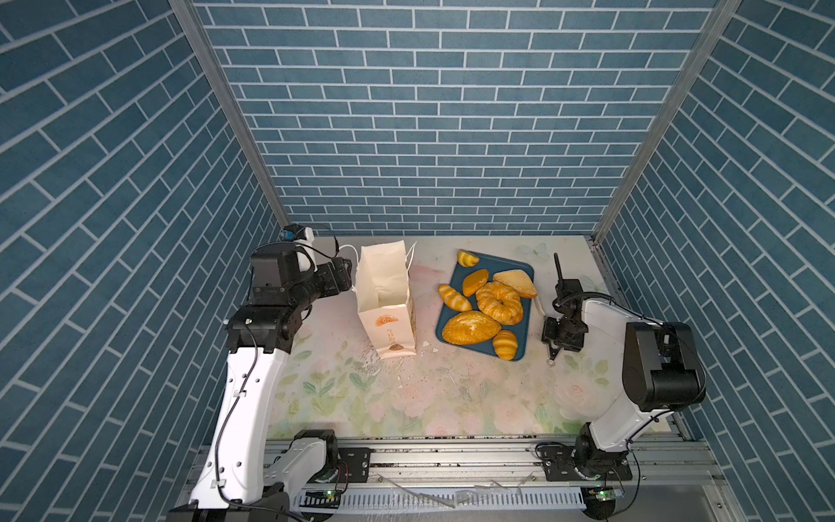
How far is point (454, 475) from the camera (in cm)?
74.3
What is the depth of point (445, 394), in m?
0.865
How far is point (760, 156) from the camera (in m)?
0.654
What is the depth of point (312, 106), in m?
0.907
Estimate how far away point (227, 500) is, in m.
0.359
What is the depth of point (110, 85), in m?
0.567
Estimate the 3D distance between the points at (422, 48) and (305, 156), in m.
0.485
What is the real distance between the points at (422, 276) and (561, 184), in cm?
57.6
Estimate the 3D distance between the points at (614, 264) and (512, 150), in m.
0.588
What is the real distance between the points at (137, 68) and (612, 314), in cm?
102.5
